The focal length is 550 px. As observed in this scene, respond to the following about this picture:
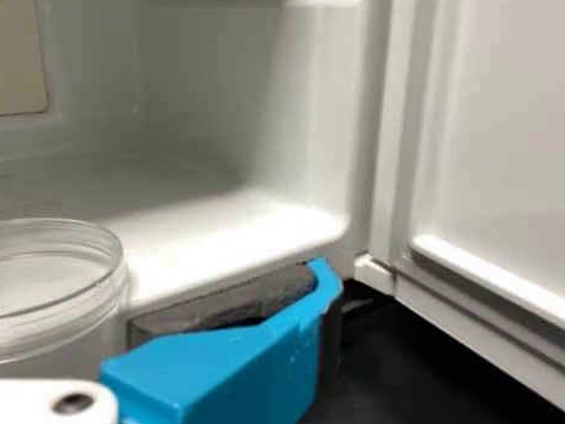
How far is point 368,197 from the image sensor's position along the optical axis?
0.318 meters

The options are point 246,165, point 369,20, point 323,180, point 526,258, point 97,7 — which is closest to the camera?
point 526,258

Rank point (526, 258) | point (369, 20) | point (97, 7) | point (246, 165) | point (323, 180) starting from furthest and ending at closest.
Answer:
point (97, 7) → point (246, 165) → point (323, 180) → point (369, 20) → point (526, 258)

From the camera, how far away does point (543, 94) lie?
0.695ft

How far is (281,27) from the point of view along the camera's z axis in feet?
1.070

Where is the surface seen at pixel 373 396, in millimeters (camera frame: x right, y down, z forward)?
(47, 96, 291)

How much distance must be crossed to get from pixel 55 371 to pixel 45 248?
0.259 ft

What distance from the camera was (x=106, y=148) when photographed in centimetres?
49.5

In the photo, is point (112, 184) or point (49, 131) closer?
point (112, 184)

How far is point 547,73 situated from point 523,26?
0.069 feet

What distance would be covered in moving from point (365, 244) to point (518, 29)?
0.508 feet

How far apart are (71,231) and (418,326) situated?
0.218 m

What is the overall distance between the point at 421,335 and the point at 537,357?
11.1cm

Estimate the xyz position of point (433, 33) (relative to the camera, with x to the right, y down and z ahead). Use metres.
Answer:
(0.067, -0.080, 0.248)

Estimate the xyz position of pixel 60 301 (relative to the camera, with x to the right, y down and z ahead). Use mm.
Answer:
(-87, 35, 210)

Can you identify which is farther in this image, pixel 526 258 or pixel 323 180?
pixel 323 180

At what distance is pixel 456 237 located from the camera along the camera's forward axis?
26.6 centimetres

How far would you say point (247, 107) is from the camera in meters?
0.372

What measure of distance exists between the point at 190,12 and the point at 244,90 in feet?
0.296

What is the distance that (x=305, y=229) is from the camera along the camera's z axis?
0.323 meters

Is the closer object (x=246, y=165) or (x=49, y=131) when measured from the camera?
(x=246, y=165)

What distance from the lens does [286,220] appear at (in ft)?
1.104

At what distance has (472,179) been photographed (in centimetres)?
25.1
